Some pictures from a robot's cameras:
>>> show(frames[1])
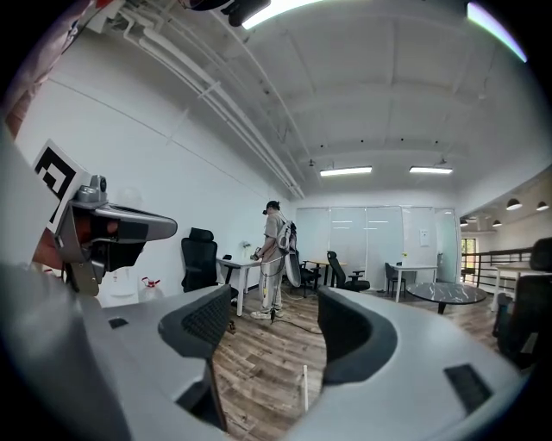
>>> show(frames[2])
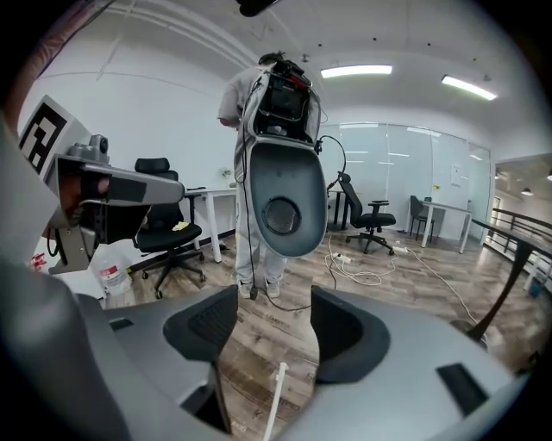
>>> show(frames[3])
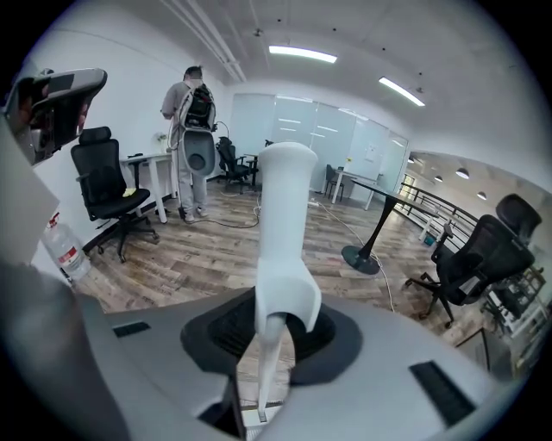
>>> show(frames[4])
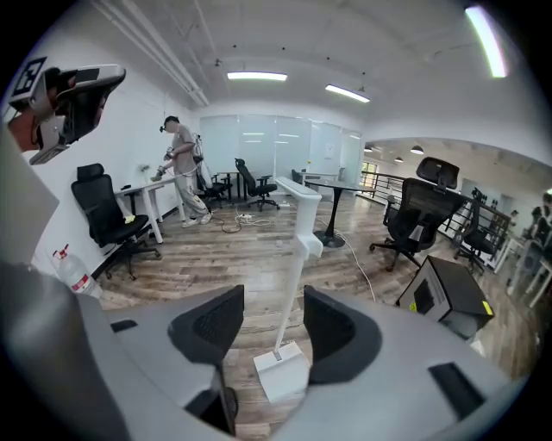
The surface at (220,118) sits 2.9m from the camera.
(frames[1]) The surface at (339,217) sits 3.6m from the camera.
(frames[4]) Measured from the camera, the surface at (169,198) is 2.3m away.
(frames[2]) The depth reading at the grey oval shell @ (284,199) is 0.5m.
